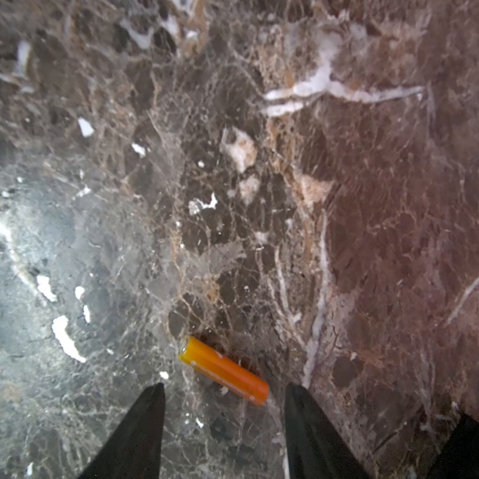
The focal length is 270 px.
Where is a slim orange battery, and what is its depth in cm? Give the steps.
Pixel: (208, 361)
Edges: (184, 347), (267, 397)
Span in the image = sqrt((267 - 184)^2 + (397 - 347)^2) = 97 px
Real span ≈ 4.4 cm
Distance from the camera = focal length * real span / span in the image = 270 * 4.4 / 97 = 12.2 cm
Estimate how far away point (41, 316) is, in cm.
11.0
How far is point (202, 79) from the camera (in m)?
0.10
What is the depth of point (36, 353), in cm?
11.2
